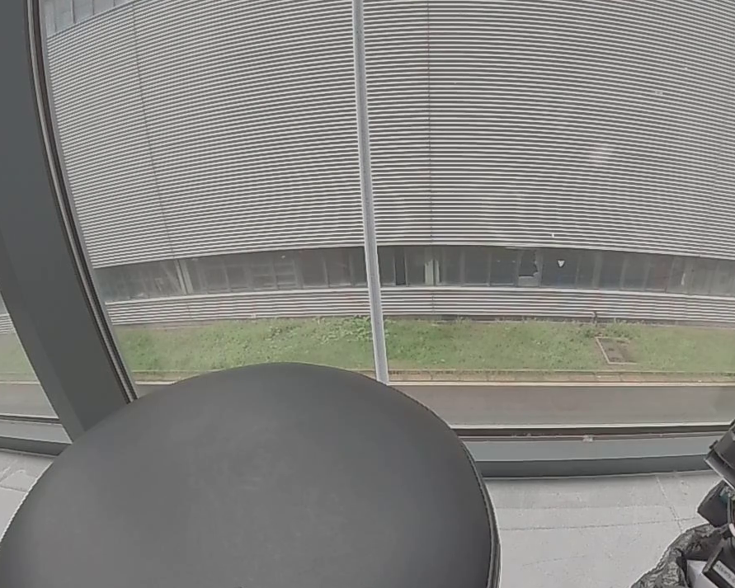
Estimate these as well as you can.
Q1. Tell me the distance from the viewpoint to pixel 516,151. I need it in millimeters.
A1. 594 millimeters

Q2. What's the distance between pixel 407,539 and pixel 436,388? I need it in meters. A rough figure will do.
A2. 0.60 meters

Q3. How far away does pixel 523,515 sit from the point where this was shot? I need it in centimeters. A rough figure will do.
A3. 62 centimeters

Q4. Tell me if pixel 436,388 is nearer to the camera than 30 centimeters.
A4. no

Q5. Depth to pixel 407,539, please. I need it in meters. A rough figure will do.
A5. 0.17 meters

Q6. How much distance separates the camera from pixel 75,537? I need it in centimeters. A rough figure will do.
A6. 19 centimeters

